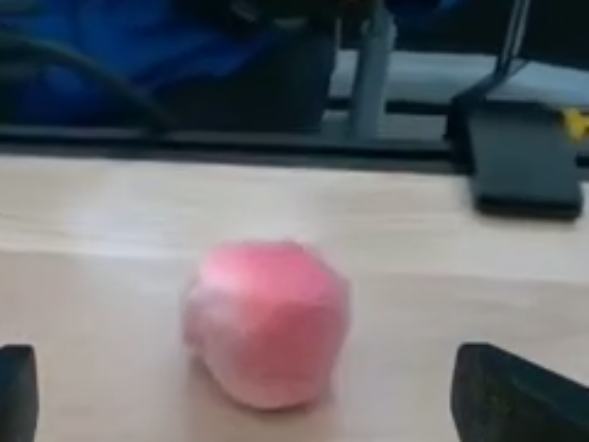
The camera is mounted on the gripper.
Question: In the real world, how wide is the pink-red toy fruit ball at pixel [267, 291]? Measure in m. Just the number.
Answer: 0.03

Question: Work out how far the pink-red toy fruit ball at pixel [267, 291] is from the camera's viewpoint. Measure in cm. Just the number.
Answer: 14

